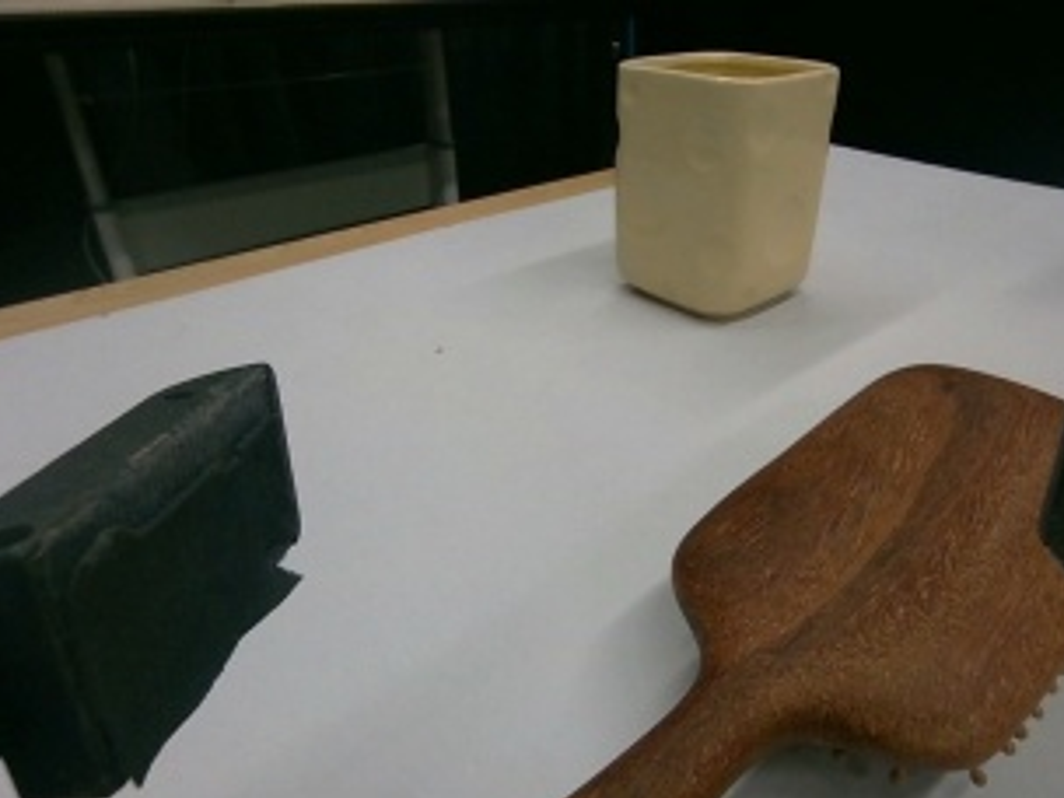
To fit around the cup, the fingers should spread 9.7 centimeters.
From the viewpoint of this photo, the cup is 31.8 centimeters away.
